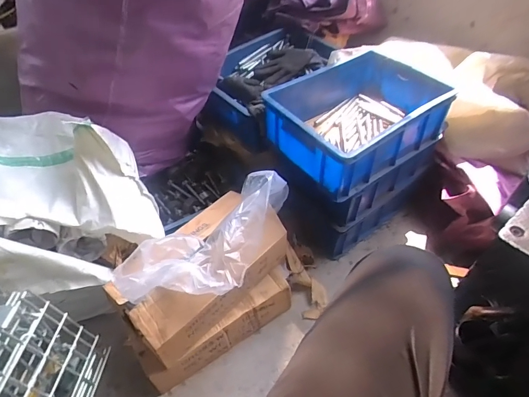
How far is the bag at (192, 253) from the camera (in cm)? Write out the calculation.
Opposite edges: (121, 294), (288, 187)
Physical size ≈ 38.5 cm
Size in the image = sqrt((288 - 121)^2 + (294 - 187)^2) = 198 px
Focal length ≈ 370 px
Distance from the camera = focal length * physical size / size in the image = 370 * 38.5 / 198 = 71.9 cm
